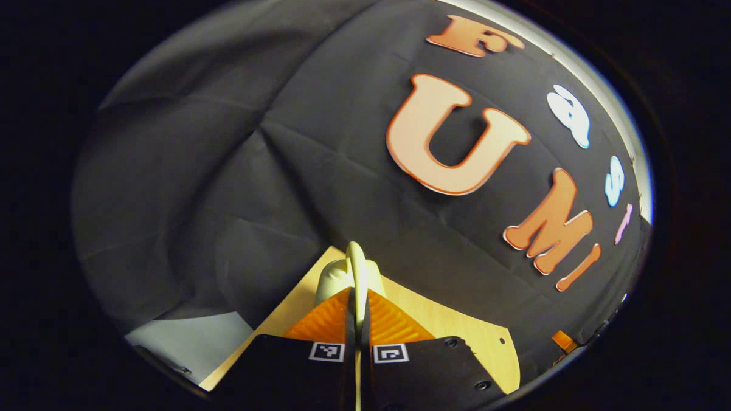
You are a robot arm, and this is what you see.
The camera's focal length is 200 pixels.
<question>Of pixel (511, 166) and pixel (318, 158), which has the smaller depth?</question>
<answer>pixel (511, 166)</answer>
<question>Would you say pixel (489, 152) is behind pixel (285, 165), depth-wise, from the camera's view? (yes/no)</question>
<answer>no</answer>
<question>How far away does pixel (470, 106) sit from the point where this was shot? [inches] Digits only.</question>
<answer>16.4</answer>
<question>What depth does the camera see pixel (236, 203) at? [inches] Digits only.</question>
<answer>22.8</answer>
